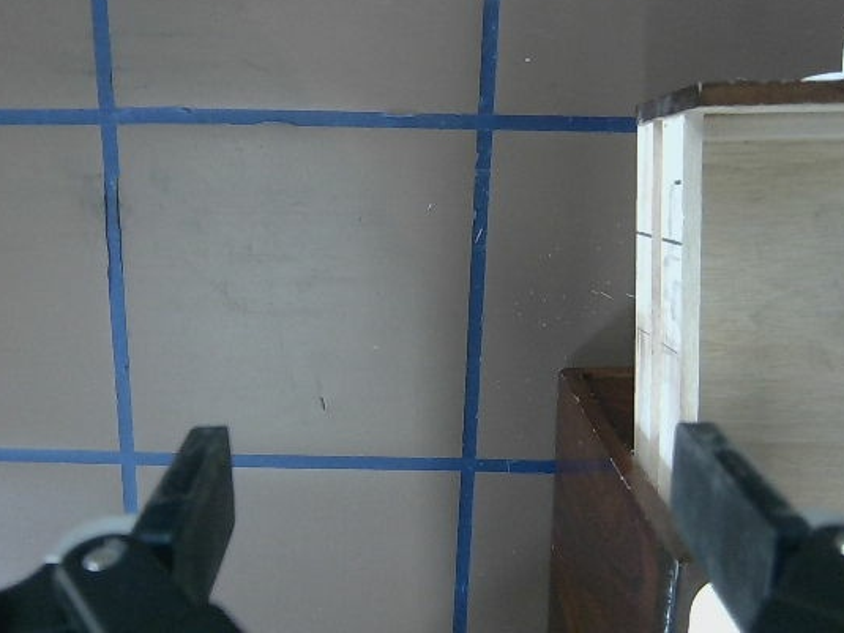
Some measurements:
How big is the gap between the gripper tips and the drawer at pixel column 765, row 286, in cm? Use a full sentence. The straight-line distance between the gripper tips and the drawer at pixel column 765, row 286 is 27.3 centimeters.
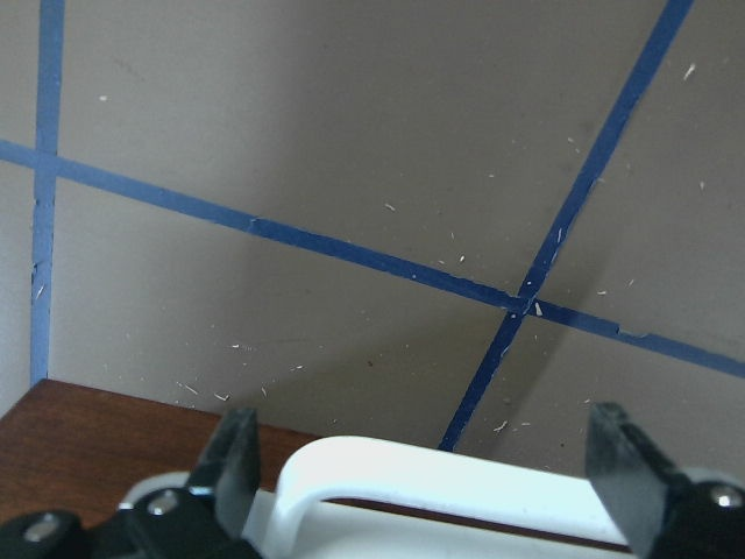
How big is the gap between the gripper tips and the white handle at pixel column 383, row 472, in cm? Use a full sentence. The straight-line distance between the gripper tips and the white handle at pixel column 383, row 472 is 2.0 centimeters.
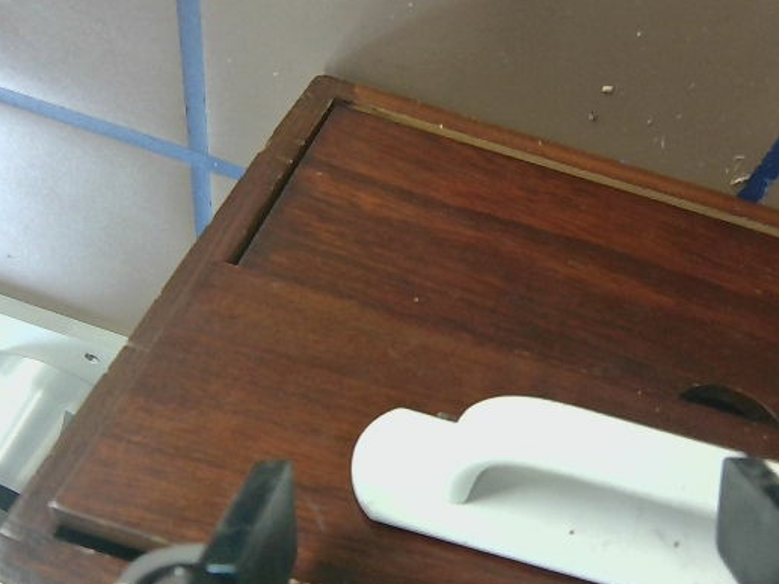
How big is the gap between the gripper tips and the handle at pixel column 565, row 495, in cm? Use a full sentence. The straight-line distance between the gripper tips and the handle at pixel column 565, row 495 is 1.6 centimeters.
